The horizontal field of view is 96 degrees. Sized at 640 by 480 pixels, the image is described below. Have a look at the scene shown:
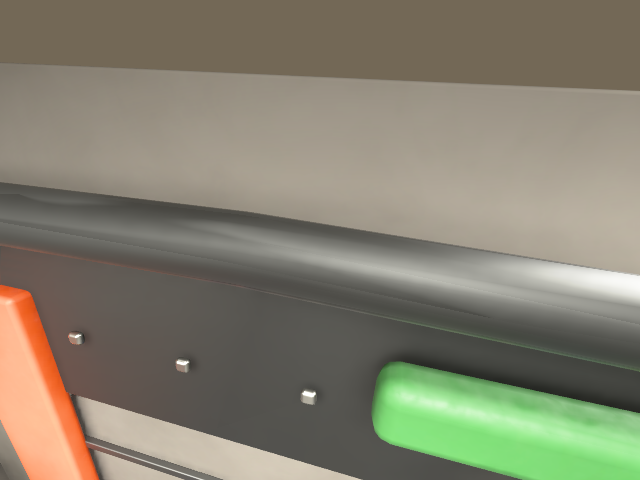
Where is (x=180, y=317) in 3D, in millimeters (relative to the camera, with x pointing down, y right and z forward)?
(170, -306, 637)

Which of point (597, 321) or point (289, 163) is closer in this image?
point (597, 321)

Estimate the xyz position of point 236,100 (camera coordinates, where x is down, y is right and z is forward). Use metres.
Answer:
(-0.224, -0.134, 0.467)

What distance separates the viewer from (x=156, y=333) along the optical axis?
0.673 meters

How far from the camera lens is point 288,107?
0.453 m

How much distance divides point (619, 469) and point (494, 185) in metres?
0.408

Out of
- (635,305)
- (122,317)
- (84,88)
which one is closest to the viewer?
(635,305)

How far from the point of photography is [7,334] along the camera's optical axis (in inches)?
28.61

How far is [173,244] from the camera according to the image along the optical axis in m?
0.383

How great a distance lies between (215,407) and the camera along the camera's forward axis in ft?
2.362

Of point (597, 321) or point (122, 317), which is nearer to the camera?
point (597, 321)

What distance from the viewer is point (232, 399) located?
0.695 metres

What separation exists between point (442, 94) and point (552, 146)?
0.164 meters

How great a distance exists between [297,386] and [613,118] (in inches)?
27.02

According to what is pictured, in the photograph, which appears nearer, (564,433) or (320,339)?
(564,433)

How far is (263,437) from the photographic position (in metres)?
0.720

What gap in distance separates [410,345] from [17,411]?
3.783 feet

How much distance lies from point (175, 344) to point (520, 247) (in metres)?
0.719

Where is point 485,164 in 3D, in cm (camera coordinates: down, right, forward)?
(-10.9, 24.0, 42.0)

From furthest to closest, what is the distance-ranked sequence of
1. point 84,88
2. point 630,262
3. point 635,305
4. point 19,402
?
point 19,402
point 84,88
point 630,262
point 635,305

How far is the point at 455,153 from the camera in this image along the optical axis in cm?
42.4

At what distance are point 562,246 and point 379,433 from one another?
405mm

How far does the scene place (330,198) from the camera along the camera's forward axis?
0.490m
